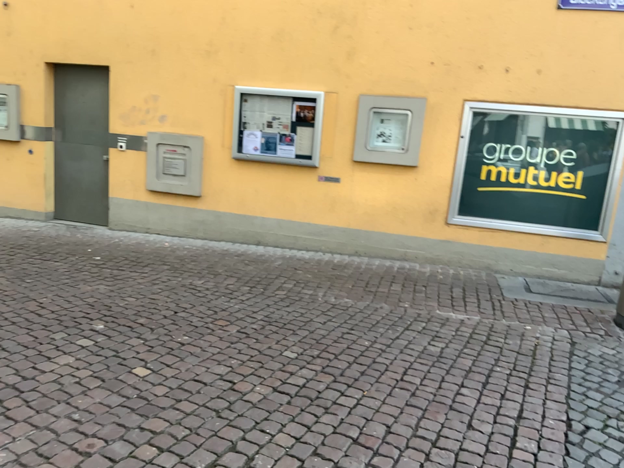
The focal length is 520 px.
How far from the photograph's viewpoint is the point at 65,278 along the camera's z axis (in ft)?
14.5

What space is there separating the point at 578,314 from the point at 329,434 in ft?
9.58

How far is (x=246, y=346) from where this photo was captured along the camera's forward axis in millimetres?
3268

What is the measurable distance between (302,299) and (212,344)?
1135mm

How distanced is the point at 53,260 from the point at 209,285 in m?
1.66

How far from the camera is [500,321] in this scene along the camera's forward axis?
3.98 m

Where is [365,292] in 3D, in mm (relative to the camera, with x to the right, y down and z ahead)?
(514, 510, 4547)

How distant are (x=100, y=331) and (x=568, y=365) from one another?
296 centimetres

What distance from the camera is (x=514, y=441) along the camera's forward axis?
2.38m

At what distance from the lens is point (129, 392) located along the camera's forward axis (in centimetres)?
261

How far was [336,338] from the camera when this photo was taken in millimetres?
3469

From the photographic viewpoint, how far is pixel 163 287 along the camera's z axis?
4.36 meters

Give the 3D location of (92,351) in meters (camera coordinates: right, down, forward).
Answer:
(-1.25, 0.68, 3.04)

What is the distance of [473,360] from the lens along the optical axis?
3238 mm

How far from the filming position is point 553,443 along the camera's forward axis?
2.38 m

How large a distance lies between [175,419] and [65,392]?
61 cm

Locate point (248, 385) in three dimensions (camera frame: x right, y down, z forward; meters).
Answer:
(-0.31, 0.80, 2.77)

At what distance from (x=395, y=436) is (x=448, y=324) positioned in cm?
168
